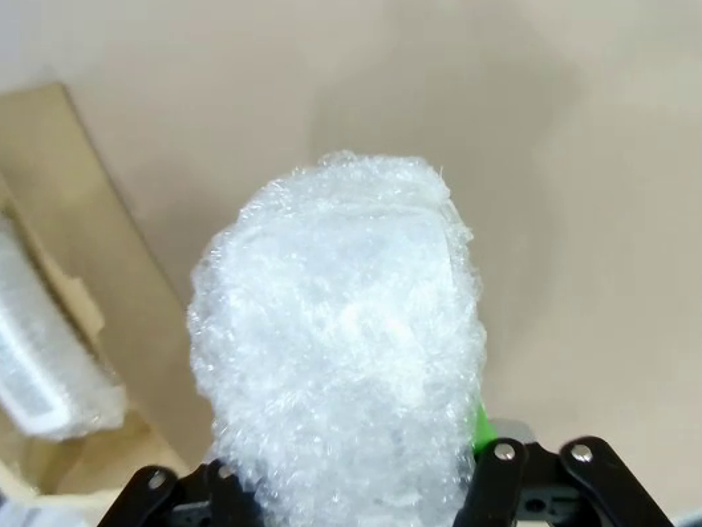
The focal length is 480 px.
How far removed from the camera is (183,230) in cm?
27.2

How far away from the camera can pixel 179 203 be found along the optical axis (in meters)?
0.27

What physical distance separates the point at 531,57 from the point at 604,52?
0.04 metres

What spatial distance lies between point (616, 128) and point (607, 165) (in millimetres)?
21

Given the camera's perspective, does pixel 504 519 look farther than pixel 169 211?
No

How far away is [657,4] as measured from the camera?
18.8cm

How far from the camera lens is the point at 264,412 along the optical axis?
0.10 m

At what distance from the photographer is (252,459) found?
9.7 centimetres

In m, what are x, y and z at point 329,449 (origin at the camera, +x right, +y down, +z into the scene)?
(-0.005, 0.039, 0.096)

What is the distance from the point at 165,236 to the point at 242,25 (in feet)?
0.43

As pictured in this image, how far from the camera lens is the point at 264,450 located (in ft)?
0.32

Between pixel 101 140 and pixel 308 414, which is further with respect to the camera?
pixel 101 140

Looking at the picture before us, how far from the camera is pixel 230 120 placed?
0.24 m

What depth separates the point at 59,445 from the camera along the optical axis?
1.082ft

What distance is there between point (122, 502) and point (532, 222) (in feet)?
0.75

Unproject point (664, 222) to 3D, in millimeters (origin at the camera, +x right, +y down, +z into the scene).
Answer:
(180, -24, 237)

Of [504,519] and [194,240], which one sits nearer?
[504,519]
